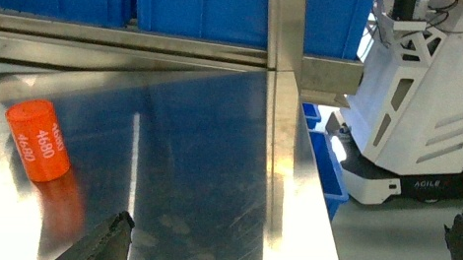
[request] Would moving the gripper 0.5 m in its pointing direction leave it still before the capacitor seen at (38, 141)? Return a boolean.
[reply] False
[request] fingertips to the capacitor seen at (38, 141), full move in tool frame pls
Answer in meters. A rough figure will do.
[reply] 0.24 m to the left, then 0.15 m down, then 0.28 m forward
